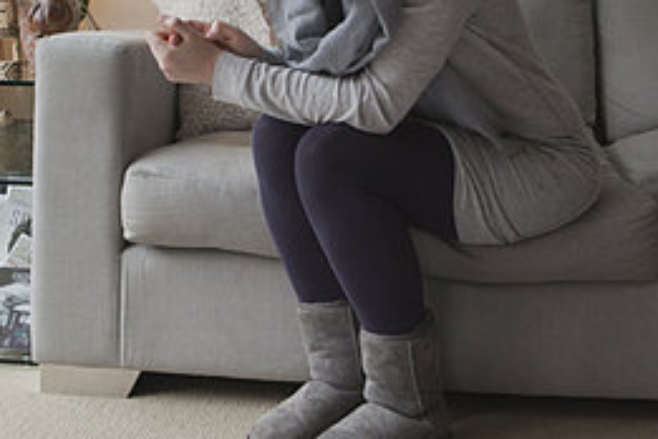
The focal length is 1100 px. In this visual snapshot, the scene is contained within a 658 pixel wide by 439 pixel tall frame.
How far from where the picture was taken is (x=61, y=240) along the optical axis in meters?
1.81

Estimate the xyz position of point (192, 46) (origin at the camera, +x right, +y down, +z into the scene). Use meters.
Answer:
(-0.20, -0.25, 1.58)

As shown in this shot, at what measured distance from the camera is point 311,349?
1.68 m

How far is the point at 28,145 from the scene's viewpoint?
2.05 m

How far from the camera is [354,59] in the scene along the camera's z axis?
154 cm

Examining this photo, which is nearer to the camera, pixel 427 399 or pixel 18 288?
pixel 427 399

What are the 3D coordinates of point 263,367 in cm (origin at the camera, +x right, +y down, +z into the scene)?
(-11, 23, 180)

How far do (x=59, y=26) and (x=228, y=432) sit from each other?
894mm

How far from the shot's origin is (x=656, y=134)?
215 cm

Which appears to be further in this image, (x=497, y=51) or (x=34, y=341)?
(x=34, y=341)

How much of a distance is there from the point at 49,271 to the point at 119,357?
182 mm

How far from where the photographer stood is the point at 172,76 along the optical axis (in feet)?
5.30

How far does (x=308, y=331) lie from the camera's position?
5.50ft

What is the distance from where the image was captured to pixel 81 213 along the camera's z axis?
180 centimetres

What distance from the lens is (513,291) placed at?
1.72 m

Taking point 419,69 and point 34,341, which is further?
point 34,341

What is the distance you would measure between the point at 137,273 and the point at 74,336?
0.15 metres

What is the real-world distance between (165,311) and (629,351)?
0.74 meters

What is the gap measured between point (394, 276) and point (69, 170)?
581mm

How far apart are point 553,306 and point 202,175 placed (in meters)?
0.58

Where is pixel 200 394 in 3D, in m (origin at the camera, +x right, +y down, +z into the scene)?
(-0.22, 0.29, 1.89)
